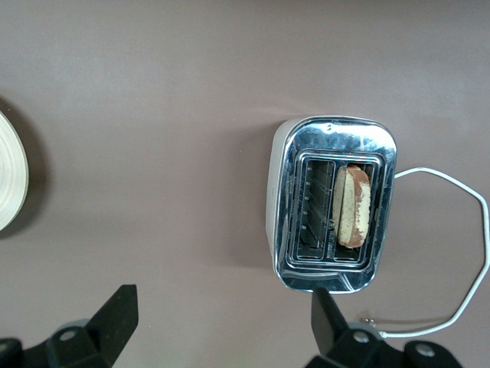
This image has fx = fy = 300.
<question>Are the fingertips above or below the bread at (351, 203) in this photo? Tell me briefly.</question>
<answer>In the photo, the fingertips are below the bread at (351, 203).</answer>
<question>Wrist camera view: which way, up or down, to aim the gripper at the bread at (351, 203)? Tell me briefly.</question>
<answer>I'd say up.</answer>
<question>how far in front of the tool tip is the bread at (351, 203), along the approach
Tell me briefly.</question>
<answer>The bread at (351, 203) is 8.1 in ahead.</answer>
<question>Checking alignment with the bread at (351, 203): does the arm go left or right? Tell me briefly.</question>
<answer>Going by the photo, right.</answer>
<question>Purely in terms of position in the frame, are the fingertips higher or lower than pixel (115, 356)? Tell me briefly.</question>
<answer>In the frame, the fingertips appear higher than pixel (115, 356).</answer>
